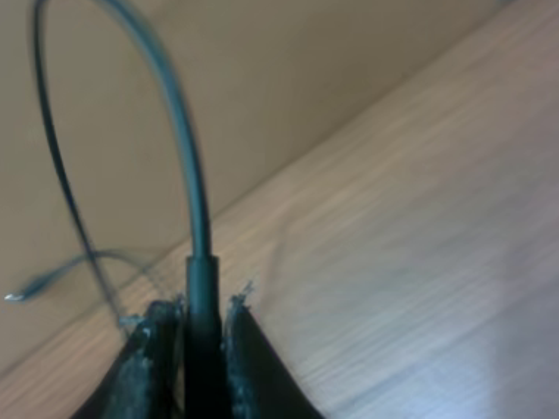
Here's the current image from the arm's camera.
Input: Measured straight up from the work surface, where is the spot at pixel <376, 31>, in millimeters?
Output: 67
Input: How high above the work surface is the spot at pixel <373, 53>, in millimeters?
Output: 51
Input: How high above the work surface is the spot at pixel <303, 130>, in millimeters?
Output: 28
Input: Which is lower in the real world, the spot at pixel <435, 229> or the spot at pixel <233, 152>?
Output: spot at pixel <435, 229>
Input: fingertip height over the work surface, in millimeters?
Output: 235
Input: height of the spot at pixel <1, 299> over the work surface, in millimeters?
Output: 75
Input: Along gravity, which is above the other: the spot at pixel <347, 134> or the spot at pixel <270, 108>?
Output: spot at pixel <270, 108>
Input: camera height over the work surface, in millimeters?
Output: 319
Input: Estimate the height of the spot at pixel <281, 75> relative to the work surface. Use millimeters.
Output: 87
